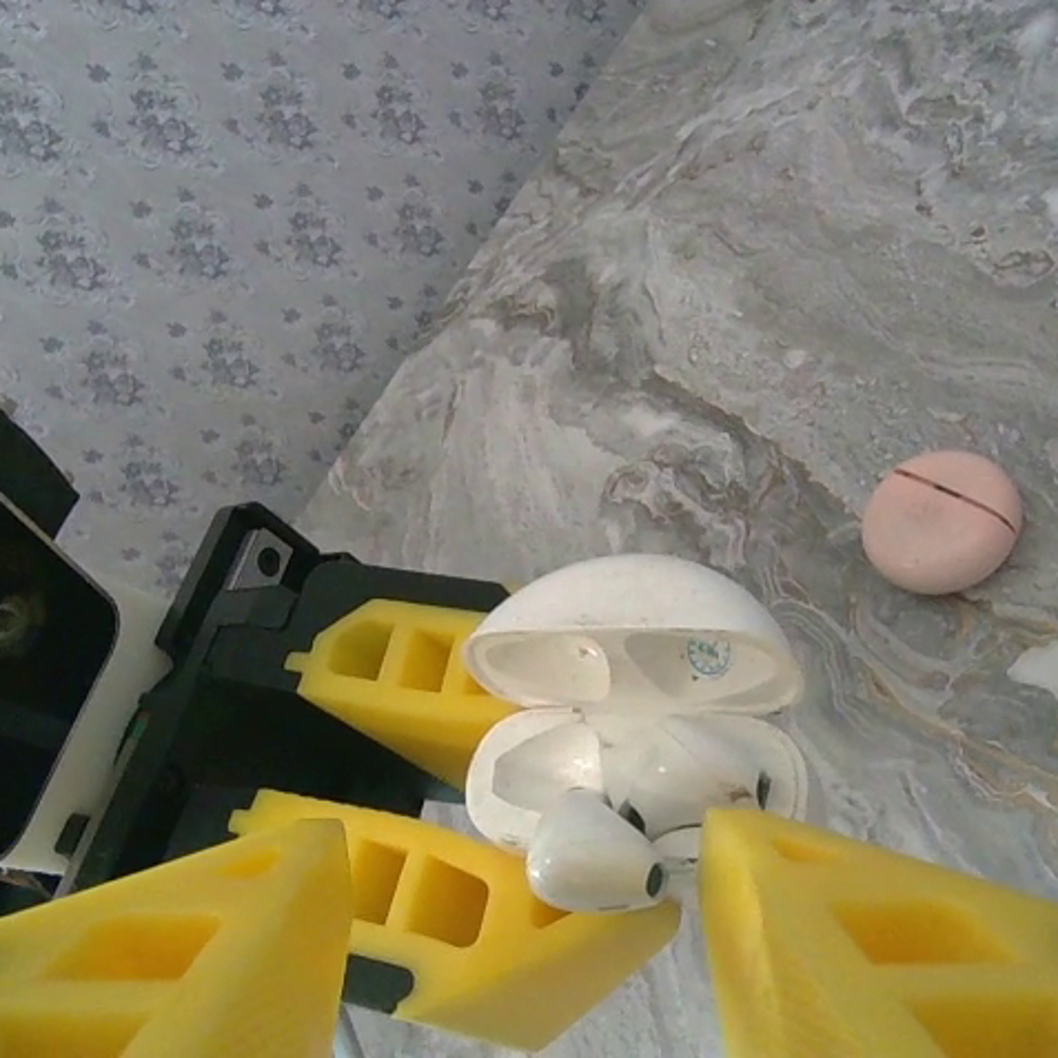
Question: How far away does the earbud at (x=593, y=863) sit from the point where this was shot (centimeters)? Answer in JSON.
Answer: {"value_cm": 10.0}

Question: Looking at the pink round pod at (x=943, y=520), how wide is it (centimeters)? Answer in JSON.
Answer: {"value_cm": 5.0}

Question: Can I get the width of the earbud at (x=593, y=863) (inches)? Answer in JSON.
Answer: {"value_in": 0.6}

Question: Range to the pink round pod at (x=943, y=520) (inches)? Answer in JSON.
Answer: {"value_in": 11.0}

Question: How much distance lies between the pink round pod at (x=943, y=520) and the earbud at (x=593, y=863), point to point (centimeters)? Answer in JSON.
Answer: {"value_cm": 22.4}

